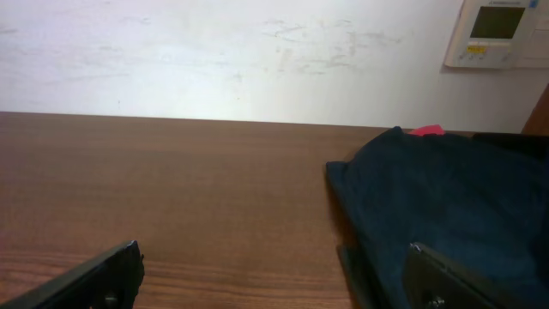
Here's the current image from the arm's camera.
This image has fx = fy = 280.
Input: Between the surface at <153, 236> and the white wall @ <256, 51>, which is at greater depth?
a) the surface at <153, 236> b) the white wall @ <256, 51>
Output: b
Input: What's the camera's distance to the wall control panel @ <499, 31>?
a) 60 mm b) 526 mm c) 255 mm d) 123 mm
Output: b
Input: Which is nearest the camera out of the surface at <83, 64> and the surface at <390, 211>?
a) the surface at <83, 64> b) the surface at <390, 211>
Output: b
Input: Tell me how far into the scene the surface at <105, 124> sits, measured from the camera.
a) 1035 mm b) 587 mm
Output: b
